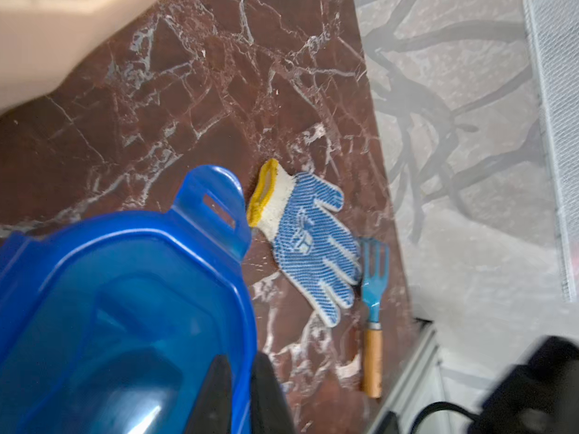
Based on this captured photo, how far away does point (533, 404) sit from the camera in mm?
157

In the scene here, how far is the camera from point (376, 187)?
538 mm

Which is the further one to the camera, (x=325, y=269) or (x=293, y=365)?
(x=325, y=269)

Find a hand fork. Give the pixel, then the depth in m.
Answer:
[373, 283], 0.464 m

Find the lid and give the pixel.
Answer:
(94,301)

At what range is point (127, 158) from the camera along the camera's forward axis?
0.216 m

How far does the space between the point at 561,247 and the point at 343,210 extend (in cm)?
25.1

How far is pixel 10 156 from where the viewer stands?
0.525ft

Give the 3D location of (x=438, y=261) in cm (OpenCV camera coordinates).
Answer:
(26.9, 7.5, 64.6)

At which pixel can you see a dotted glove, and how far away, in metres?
(307, 243), 0.369 metres

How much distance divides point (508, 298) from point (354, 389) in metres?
0.323

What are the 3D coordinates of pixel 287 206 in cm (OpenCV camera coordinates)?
(-0.5, -1.2, 34.9)

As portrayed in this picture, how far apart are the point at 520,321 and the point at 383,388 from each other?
26.3 cm

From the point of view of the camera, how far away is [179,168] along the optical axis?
0.825 ft

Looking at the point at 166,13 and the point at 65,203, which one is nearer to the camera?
the point at 65,203

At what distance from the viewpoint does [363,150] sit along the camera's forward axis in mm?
510

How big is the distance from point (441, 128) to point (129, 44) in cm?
52.2

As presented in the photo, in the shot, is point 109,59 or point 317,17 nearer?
point 109,59

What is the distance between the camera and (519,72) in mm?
503

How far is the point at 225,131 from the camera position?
29.3 cm
